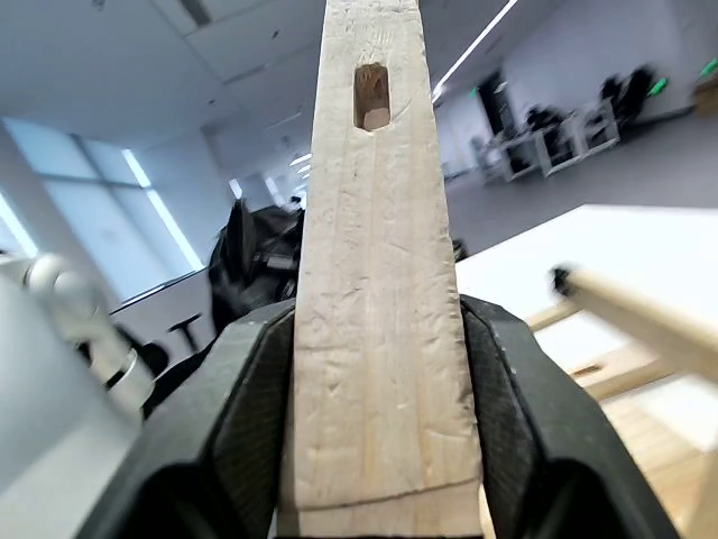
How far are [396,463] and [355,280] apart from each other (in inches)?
1.63

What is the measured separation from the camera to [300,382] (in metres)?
0.076

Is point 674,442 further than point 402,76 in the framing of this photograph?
Yes

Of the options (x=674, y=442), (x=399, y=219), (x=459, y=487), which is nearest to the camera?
(x=459, y=487)

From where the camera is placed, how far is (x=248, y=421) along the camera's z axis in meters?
0.060

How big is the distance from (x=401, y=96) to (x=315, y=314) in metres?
0.076

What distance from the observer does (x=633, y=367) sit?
0.296 m

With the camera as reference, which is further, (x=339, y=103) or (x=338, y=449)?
(x=339, y=103)

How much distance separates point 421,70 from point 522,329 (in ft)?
0.303

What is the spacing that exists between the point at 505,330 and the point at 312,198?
0.204 ft

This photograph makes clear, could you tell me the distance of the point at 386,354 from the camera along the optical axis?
7.6 centimetres

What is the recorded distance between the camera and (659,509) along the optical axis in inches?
1.67

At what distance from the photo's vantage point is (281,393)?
74 millimetres

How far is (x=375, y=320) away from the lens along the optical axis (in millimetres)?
80

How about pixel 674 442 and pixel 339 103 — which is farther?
pixel 674 442

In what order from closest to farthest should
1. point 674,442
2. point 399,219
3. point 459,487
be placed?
point 459,487 < point 399,219 < point 674,442

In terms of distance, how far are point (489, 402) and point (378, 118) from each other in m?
0.093

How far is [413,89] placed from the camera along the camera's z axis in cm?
10.9

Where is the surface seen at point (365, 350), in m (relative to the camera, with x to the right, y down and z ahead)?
(-0.001, 0.015, 0.077)

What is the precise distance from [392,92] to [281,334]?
85 millimetres

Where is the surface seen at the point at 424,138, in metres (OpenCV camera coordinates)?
(0.017, -0.044, 0.101)

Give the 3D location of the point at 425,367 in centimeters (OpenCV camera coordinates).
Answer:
(1.3, 1.8, 7.4)

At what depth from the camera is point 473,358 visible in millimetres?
75
